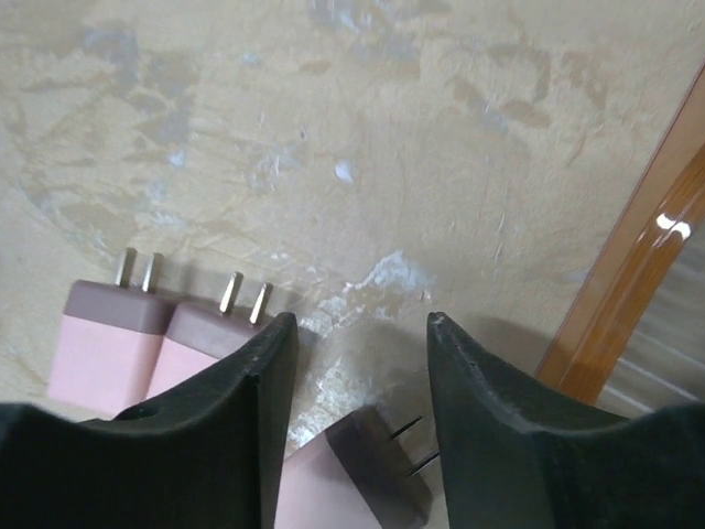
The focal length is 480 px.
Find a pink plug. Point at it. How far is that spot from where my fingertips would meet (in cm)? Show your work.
Where the fingertips would meet: pixel (361, 321), depth ≈ 15.0 cm
Pink plug: pixel (116, 316), depth ≈ 17.3 cm
Forward = object depth − fingertip depth = 17.3 − 15.0 = 2.3 cm
Right of the fingertips ≈ -8.9 cm
Down from the fingertips ≈ 0.1 cm
Total distance = √(forward² + right² + down²) = √(2.3² + (-8.9)² + 0.1²) = 9.2 cm
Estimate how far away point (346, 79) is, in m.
0.199
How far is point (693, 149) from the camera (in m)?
0.168
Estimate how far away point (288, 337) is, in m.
0.129
